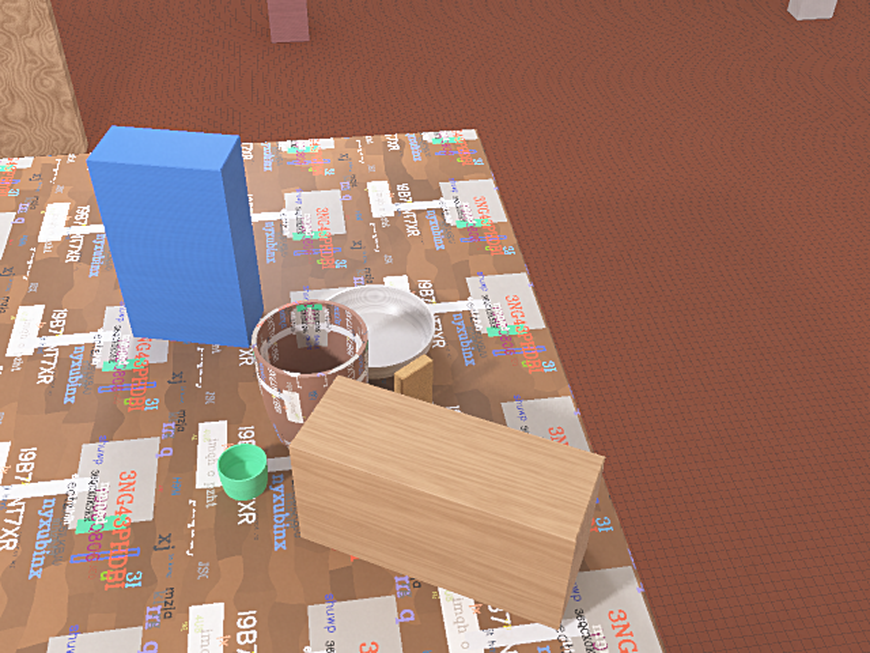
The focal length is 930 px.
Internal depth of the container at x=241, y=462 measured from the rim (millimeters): 18
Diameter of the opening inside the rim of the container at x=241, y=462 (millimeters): 33
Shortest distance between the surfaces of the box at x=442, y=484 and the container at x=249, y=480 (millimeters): 42
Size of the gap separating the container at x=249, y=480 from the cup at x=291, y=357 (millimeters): 21
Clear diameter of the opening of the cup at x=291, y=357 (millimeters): 77
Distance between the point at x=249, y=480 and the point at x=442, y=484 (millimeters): 166
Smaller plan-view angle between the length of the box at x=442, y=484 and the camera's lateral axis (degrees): 22
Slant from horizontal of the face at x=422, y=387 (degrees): 90
